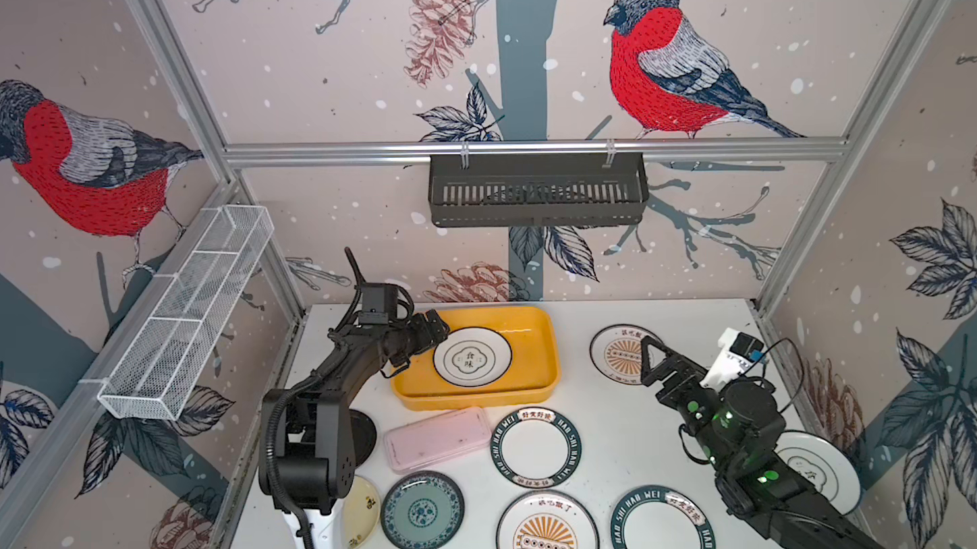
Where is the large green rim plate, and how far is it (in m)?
(662, 535), 0.861 m
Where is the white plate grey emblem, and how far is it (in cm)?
(471, 357), 110.7 cm
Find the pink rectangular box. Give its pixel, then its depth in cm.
(455, 434), 97.9 cm
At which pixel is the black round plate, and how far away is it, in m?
(363, 436), 0.972 m
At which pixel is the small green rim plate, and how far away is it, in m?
(534, 446), 0.974 m
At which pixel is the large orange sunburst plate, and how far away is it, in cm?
(548, 543), 85.2 cm
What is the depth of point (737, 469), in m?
0.59
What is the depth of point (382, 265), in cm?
117.8
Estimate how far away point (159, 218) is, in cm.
81.4
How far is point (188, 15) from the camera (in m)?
0.78
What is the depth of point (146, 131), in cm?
77.8
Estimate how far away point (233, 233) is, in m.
0.94
